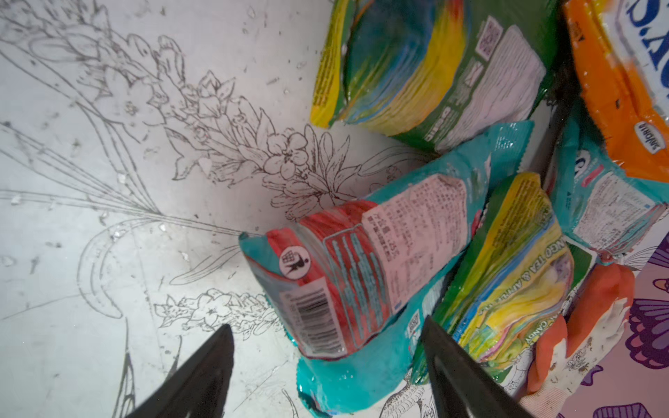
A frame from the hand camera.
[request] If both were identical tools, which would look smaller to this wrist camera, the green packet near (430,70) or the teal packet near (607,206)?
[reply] the teal packet
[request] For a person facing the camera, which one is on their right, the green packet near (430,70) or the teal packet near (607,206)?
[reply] the green packet
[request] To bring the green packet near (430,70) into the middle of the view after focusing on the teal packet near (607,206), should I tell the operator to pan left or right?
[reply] left
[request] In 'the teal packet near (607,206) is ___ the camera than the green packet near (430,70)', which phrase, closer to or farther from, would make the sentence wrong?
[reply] closer to
